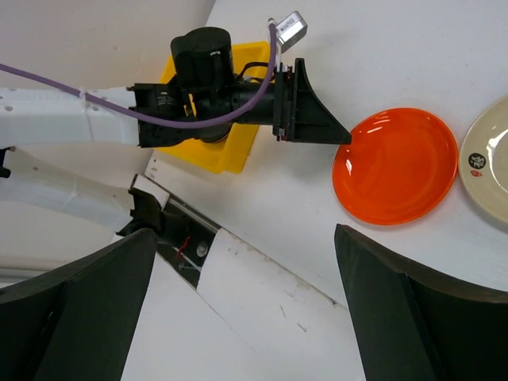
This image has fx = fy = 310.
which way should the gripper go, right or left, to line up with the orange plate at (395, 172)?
Right

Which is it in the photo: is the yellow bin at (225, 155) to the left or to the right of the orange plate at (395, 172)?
Left

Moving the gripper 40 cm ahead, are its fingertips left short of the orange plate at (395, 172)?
No

